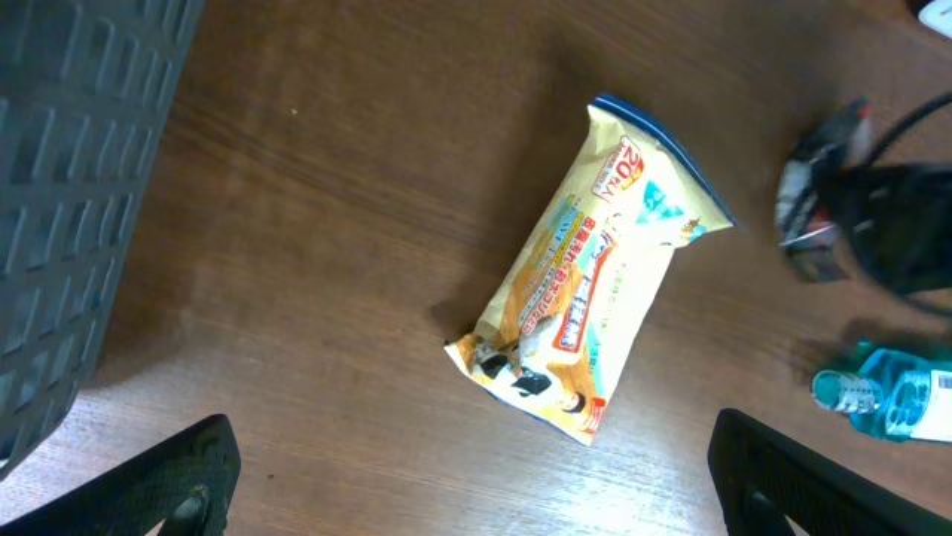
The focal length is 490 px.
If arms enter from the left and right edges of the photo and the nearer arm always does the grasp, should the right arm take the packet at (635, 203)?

yes

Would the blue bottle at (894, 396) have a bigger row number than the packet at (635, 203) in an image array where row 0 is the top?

yes

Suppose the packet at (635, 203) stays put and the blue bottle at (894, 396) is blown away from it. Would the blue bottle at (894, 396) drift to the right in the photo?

yes

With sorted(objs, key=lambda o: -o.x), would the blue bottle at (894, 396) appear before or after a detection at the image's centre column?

before

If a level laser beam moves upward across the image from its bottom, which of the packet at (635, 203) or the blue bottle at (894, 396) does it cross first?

the blue bottle

